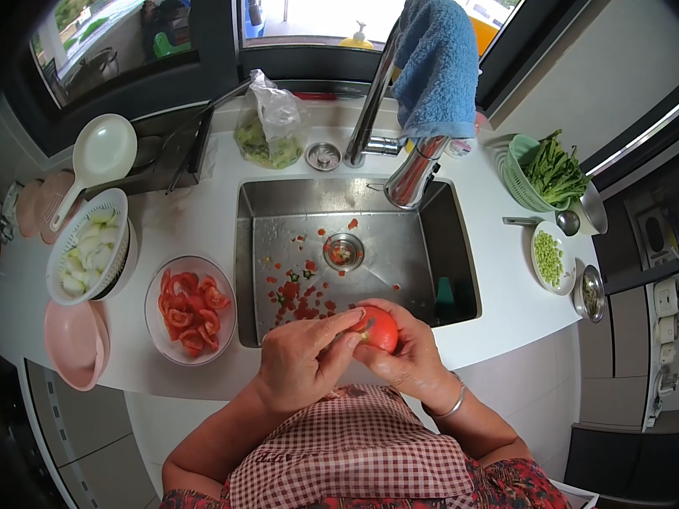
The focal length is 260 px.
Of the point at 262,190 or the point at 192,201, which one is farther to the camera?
the point at 262,190

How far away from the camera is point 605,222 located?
0.613 meters

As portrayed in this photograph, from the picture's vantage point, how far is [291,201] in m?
0.829

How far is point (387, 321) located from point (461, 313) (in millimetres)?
461

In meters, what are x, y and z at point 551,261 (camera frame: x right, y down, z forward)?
(0.650, 0.018, 0.609)

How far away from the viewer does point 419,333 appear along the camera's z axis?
275mm

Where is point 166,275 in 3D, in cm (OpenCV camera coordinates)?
(-35.7, 4.0, 45.0)

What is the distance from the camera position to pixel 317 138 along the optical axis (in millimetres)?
623

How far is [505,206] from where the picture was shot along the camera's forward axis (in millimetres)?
644

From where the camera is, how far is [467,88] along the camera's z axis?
16.6 centimetres

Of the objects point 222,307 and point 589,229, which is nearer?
point 222,307

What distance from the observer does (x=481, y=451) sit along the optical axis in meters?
0.261

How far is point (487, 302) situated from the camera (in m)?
0.545

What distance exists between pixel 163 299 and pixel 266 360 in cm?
33.4

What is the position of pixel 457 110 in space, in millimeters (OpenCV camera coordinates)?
(96, -123, 179)

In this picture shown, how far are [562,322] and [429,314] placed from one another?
1.463 feet

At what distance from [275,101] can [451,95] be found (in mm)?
310

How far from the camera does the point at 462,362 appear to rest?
50.0 cm

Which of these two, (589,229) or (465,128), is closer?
(465,128)

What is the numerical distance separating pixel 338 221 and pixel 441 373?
2.077 ft

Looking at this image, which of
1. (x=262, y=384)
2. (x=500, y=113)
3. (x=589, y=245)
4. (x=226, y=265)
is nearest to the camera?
(x=262, y=384)

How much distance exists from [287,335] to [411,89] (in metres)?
0.289

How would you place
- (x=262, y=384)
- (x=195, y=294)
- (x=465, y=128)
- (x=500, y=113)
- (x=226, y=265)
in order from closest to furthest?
(x=465, y=128)
(x=262, y=384)
(x=195, y=294)
(x=226, y=265)
(x=500, y=113)
